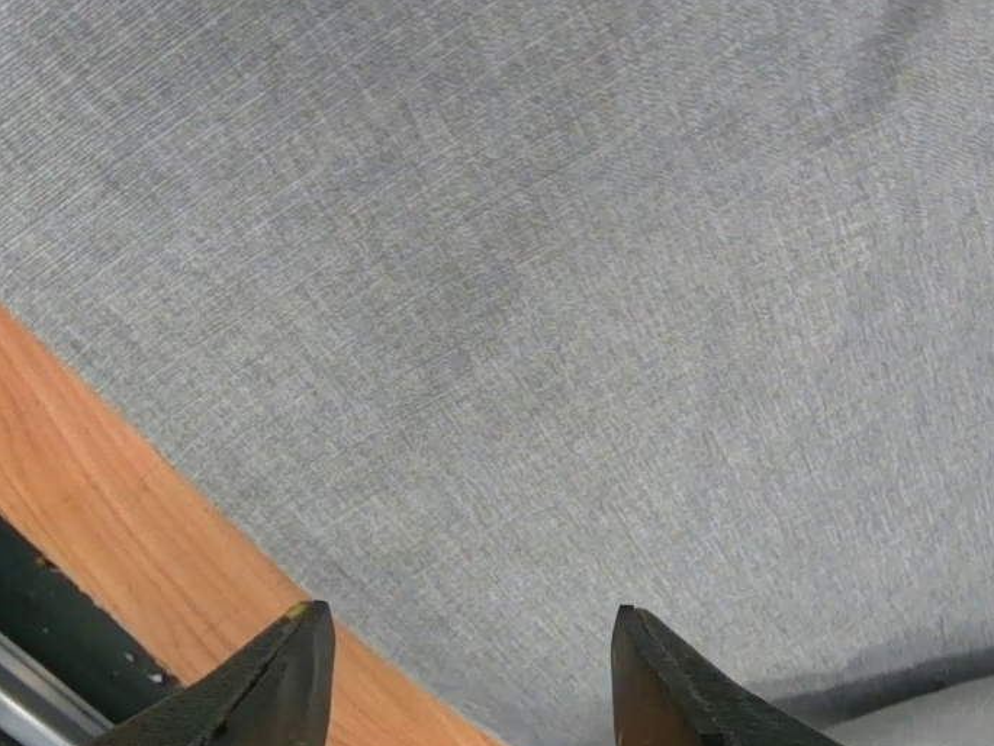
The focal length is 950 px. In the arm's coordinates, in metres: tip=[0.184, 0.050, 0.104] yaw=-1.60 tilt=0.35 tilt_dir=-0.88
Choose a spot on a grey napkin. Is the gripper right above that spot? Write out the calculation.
Grey napkin: at (581, 299)
Spot straight below the gripper: (364, 341)
Offset right in the image ≈ 0.054 m
Offset up in the image ≈ 0.006 m
Image right, in the arm's axes = (cos(yaw), sin(yaw)) = (cos(-1.60), sin(-1.60)) = (-0.029, -1.000)
Image up, in the arm's axes = (-sin(yaw), cos(yaw)) = (1.000, -0.029)
Move = offset right · image right + offset up · image up = 0.054 · (-0.029, -1.000) + 0.006 · (1.000, -0.029) = (0.004, -0.054) m
Target = tip + move = (0.184, 0.050) + (0.004, -0.054) = (0.188, -0.004) m
Length of the move = √(0.004² + (-0.054)²) = 0.054 m
Lined up (within 0.02 m)? 0.054 ≥ 0.02, so no
